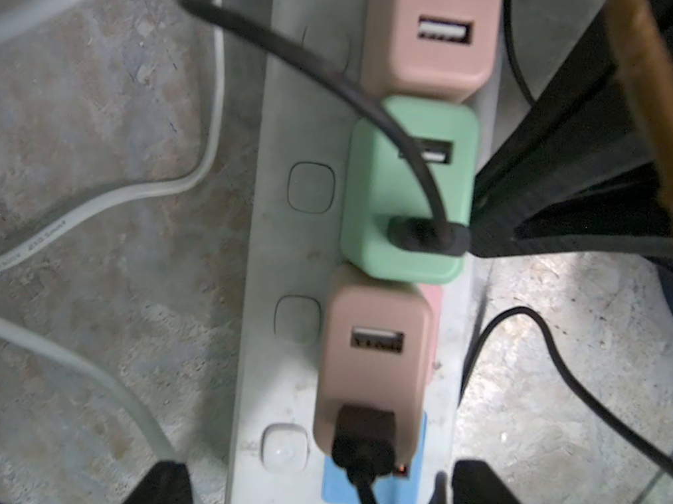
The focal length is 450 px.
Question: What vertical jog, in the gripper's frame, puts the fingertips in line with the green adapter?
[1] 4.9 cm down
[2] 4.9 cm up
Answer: 2

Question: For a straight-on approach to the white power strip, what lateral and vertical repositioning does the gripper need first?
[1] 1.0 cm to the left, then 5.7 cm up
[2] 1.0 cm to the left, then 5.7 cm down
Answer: 2

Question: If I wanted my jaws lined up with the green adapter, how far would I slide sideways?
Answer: 1.4 cm to the right

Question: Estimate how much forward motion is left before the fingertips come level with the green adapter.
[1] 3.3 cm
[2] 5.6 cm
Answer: 1

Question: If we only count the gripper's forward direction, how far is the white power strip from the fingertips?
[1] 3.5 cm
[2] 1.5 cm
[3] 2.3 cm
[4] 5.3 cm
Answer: 1

